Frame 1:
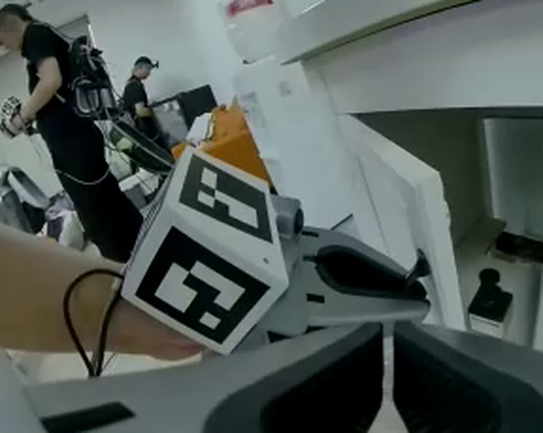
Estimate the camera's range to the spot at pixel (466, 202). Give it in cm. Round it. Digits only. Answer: 61
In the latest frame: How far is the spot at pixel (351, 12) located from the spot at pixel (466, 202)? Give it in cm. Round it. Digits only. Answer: 60
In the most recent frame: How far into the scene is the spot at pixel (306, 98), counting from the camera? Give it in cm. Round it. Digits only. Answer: 122
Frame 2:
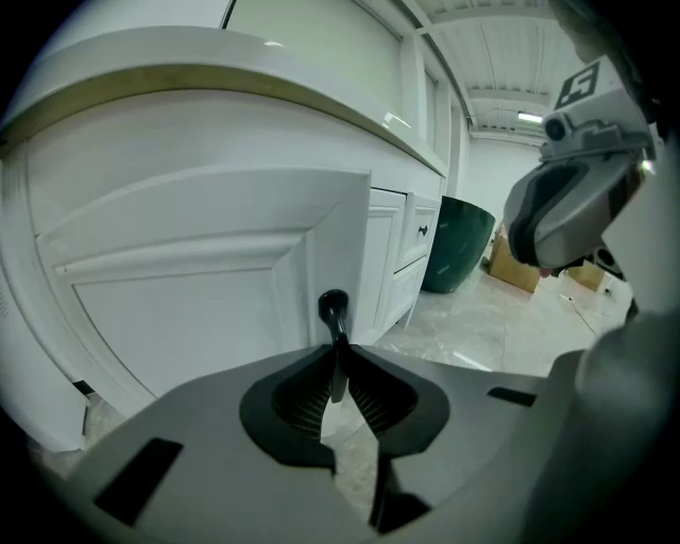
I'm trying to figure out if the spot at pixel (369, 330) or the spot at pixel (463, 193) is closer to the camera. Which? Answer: spot at pixel (369, 330)
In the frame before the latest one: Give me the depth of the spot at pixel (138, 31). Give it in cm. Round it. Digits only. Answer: 335
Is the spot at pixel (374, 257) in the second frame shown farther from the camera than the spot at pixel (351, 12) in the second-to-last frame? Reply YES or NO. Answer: YES.
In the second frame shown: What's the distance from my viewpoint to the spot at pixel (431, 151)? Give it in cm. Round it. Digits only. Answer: 38
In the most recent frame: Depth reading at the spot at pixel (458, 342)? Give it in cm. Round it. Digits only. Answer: 72
